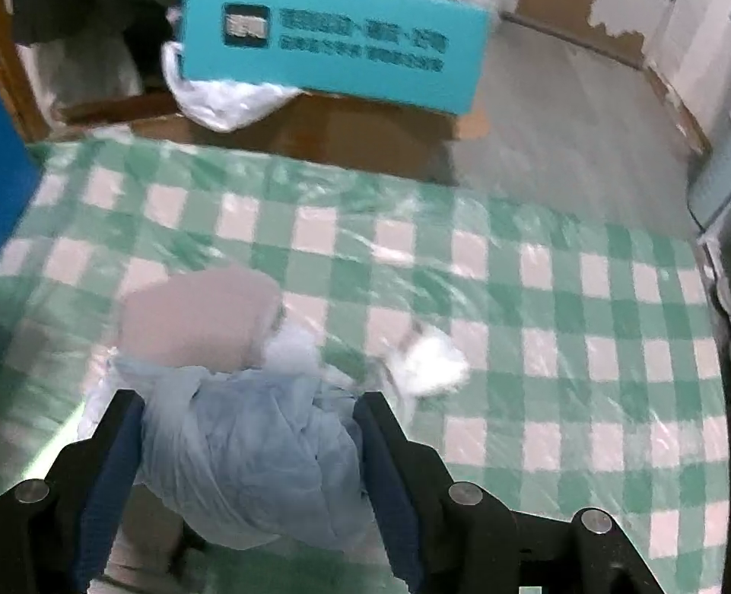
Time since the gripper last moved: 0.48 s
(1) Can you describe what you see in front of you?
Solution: My two dark jaws are around a crumpled, pale blue bundle above a table with a checked cover. A greyish-pink object and some crumpled white material lie just beyond it. Past the table's far edge there are a teal box with dark printing, a white plastic bag and a grey floor.
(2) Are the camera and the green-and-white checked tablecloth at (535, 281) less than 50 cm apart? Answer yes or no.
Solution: yes
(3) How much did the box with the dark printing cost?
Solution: I can't tell its price from the photo.
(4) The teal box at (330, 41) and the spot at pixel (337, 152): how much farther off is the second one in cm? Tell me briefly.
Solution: Approximately 14.8 cm.
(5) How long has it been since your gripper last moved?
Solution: 0.48 s
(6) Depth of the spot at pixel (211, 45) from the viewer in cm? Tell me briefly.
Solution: 45.0 cm or so.
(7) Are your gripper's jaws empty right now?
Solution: No, they aren't.
